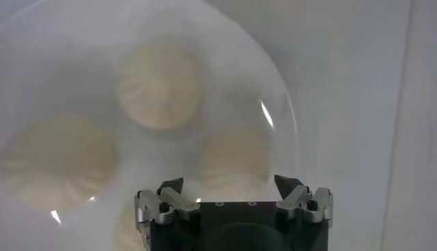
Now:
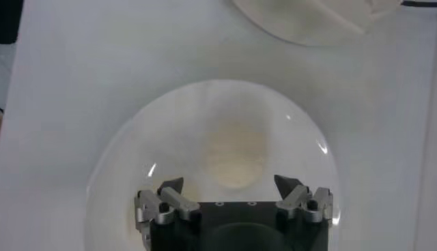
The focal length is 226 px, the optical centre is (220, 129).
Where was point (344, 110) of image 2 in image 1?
[306, 46]
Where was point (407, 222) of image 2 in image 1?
[378, 179]
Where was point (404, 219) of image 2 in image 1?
[375, 176]
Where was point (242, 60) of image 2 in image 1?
out of view
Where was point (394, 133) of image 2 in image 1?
[365, 77]
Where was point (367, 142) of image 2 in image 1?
[334, 86]
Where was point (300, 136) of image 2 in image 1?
[247, 67]
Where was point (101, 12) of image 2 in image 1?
out of view
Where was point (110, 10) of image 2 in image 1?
out of view
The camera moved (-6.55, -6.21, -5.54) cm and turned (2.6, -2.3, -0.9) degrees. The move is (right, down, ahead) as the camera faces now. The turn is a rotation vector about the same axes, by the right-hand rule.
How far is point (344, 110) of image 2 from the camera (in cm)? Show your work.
Match in image 1: (306, 46)
Lens distortion: small
Without the rotation = (306, 46) rotated by (-2.6, 2.3, 0.9) degrees = (316, 58)
Shift in y = 58 - 110 = -52 px
Pixels from centre = 58 - 129 = -71 px
Depth = (focal length * move down - pixels from centre * move ahead) / shift = (226 * (-6.21) - (-71) * (-5.54)) / (-52) = (-1403.46 - 393.34) / (-52) = -1796.8 / (-52) = 34.6 cm
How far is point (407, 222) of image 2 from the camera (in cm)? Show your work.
Match in image 1: (378, 179)
Lens distortion: small
Without the rotation = (378, 179) rotated by (-2.6, 2.3, 0.9) degrees = (393, 194)
Shift in y = 194 - 222 = -28 px
Pixels from centre = 194 - 129 = 65 px
Depth = (focal length * move down - pixels from centre * move ahead) / shift = (226 * (-6.21) - 65 * (-5.54)) / (-28) = (-1403.46 - (-360.1)) / (-28) = -1043.36 / (-28) = 37.3 cm
